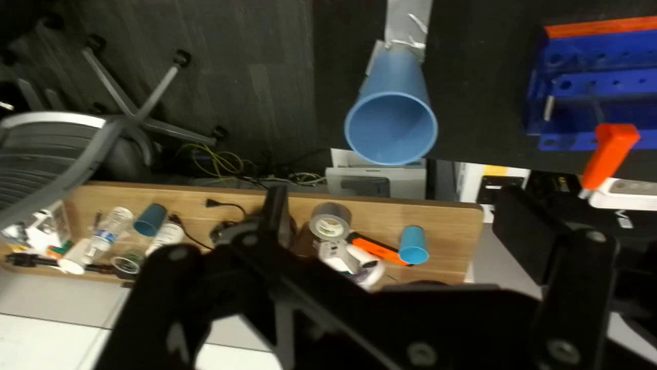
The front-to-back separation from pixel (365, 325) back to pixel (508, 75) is 39.1 cm.
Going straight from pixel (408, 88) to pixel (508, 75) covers 16.9 cm.
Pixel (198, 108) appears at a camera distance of 171.4 cm.
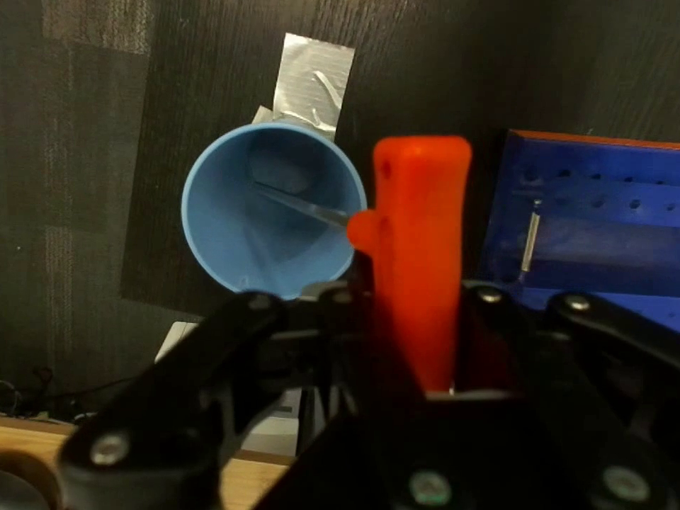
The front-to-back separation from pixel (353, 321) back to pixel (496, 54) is 27.0 cm.
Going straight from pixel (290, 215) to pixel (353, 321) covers 26.6 cm.
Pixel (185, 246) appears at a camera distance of 42.3 cm.
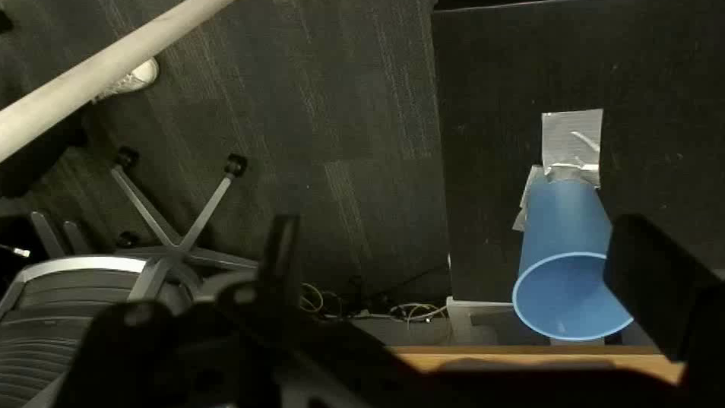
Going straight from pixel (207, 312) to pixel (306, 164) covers 154.6 cm.
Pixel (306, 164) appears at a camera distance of 164.7 cm.
